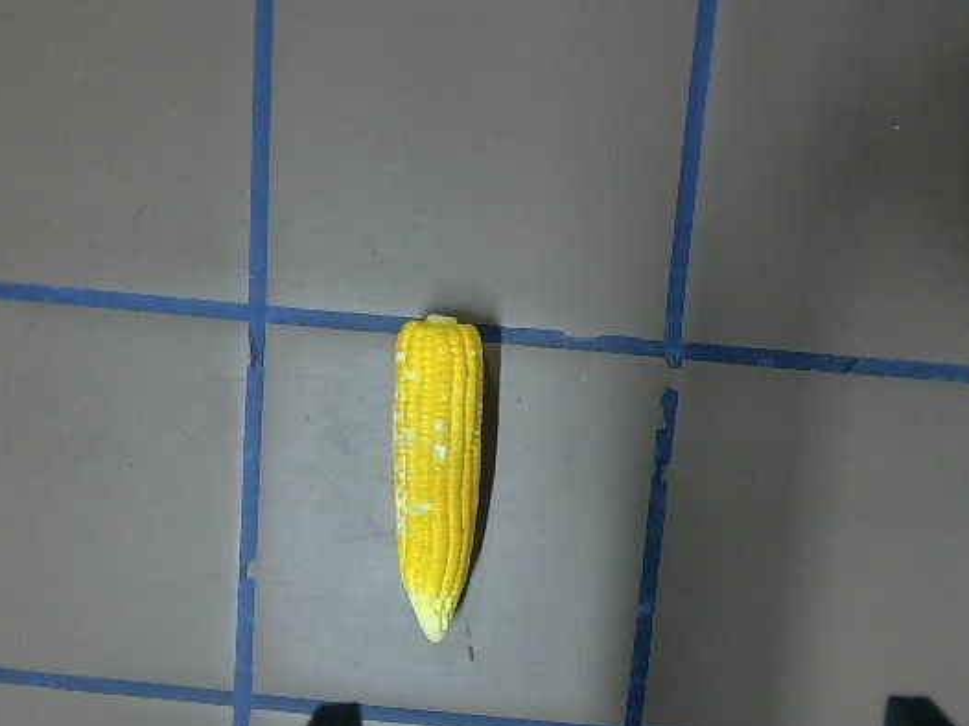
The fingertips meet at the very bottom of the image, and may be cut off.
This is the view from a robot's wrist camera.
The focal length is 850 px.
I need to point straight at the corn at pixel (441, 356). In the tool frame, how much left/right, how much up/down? 7.2 centimeters left / 5.6 centimeters up
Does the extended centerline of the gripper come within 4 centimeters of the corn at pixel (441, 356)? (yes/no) no
